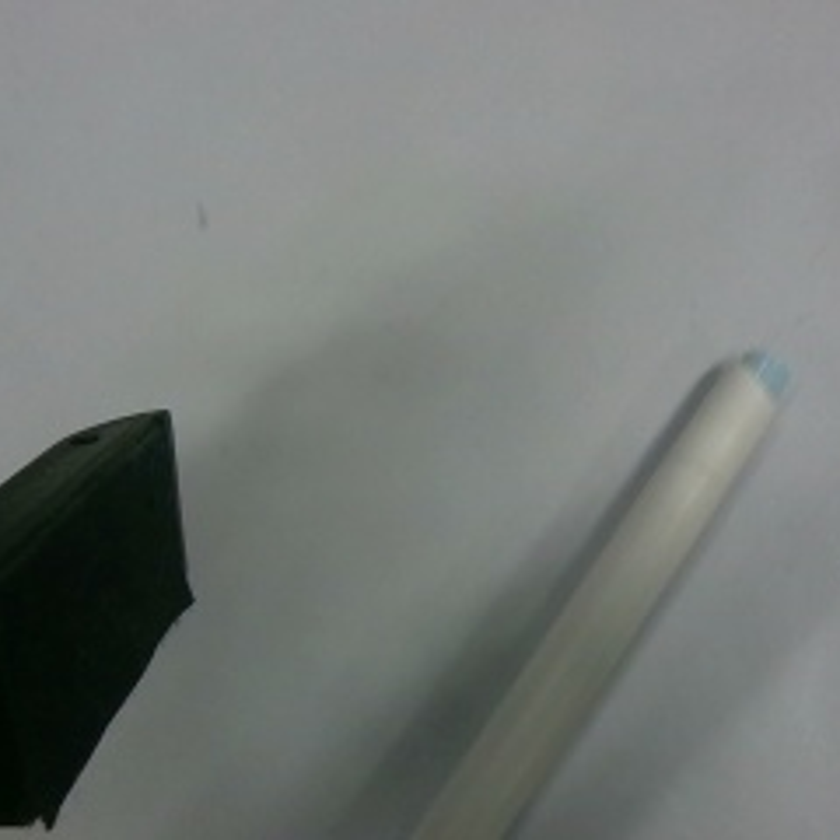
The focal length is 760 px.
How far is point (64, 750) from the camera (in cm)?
6.9
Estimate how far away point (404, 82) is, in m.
0.187
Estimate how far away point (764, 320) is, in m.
0.161
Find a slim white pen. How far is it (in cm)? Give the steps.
Position in the image: (547, 705)
Opposite edges: (579, 588), (640, 628)
Size in the image = sqrt((640 - 579)^2 + (628 - 588)^2) = 73 px
Actual size: about 1.3 cm
Depth = focal length * actual size / size in the image = 760 * 1.3 / 73 = 13.5 cm
